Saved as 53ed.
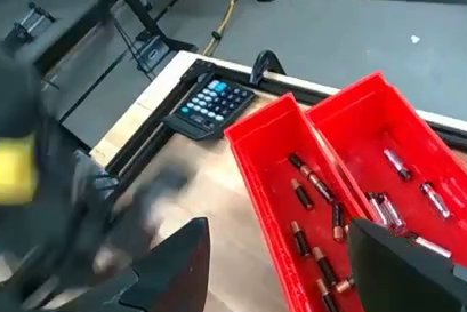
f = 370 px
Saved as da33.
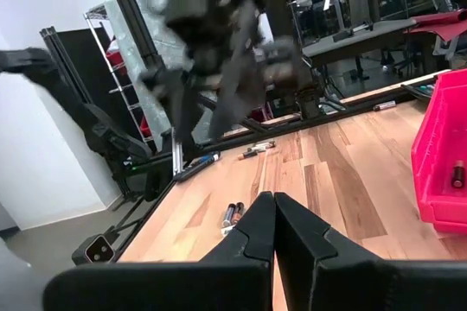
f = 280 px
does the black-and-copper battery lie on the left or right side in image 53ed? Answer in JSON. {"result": "right"}
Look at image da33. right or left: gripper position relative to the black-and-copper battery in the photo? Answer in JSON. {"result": "left"}
